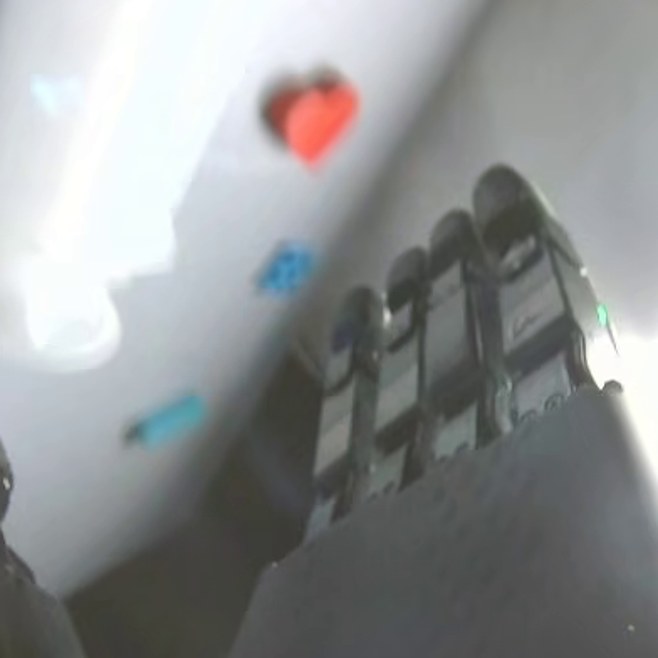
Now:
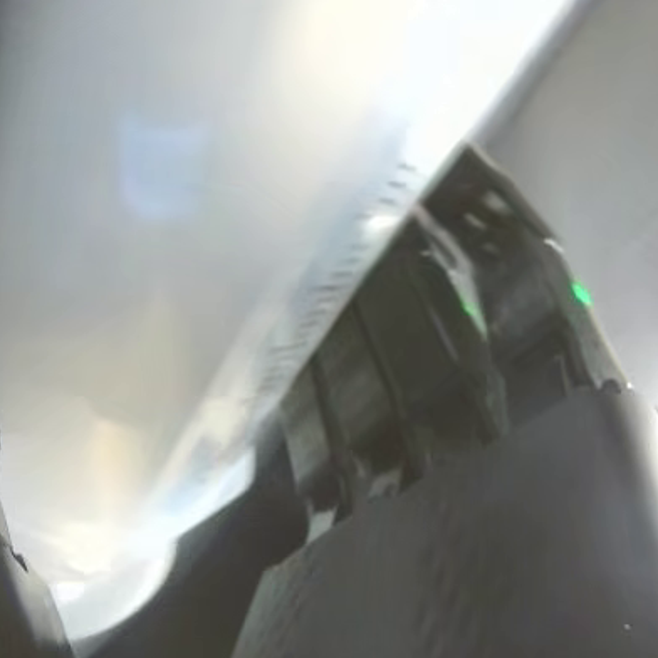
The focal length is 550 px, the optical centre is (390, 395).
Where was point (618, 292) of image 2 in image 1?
[561, 223]
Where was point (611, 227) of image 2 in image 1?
[552, 159]
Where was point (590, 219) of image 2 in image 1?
[533, 152]
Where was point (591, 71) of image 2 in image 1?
[529, 15]
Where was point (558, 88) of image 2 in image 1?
[500, 31]
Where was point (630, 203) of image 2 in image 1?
[568, 137]
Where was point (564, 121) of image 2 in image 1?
[507, 62]
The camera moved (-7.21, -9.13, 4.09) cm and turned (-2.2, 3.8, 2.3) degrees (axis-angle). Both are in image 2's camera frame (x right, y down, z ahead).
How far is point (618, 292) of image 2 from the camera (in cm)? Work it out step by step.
Match in image 1: (561, 223)
Lens distortion: small
Without the rotation = (561, 223) rotated by (2.2, -3.8, -2.3) degrees = (516, 197)
Parallax in x = 516 - 618 = -102 px
Pixels from centre = 516 - 390 = 126 px
Depth = (focal length * move right - pixels from centre * move ahead) / parallax = (550 * (-7.21) - 126 * 4.09) / (-102) = (-3965.5 - 515.34) / (-102) = -4480.84 / (-102) = 43.9 cm
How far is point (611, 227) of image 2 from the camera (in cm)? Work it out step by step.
Match in image 1: (552, 159)
Lens distortion: small
Without the rotation = (552, 159) rotated by (2.2, -3.8, -2.3) degrees = (506, 132)
Parallax in x = 506 - 611 = -105 px
Pixels from centre = 506 - 390 = 116 px
Depth = (focal length * move right - pixels from centre * move ahead) / parallax = (550 * (-7.21) - 116 * 4.09) / (-105) = (-3965.5 - 474.44) / (-105) = -4439.94 / (-105) = 42.3 cm
